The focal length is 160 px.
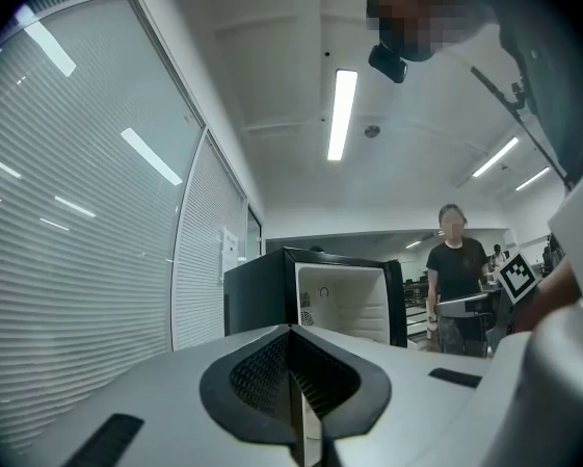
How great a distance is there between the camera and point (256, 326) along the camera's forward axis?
0.262 m

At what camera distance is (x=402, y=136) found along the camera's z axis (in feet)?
7.854

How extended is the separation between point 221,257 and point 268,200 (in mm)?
2158

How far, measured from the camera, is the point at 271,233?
3011 millimetres

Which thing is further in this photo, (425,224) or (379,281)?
(425,224)

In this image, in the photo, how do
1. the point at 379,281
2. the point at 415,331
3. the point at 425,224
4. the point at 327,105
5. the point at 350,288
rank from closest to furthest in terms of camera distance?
the point at 379,281 → the point at 350,288 → the point at 327,105 → the point at 415,331 → the point at 425,224

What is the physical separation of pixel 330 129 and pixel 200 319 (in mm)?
2244

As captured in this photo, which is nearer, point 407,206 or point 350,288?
point 350,288

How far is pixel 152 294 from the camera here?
0.524m

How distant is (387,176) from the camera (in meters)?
3.188

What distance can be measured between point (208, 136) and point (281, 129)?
61.23 inches

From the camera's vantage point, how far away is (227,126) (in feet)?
4.938

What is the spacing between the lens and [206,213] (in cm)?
108.2

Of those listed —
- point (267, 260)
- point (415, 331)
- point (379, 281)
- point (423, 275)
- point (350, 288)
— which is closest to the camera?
point (267, 260)

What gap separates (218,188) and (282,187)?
6.800ft

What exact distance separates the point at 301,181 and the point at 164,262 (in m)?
3.054

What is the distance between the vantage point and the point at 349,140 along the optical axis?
2571 mm

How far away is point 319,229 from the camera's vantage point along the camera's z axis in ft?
9.900

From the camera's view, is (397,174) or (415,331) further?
(397,174)

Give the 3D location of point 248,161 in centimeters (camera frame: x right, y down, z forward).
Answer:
(-63.1, -109.1, 224.4)

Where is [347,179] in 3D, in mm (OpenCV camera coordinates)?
(1209, -1182, 3262)

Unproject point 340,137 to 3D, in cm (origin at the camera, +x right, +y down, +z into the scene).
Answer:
(60.5, -119.6, 178.6)

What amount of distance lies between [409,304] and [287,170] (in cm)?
423.7
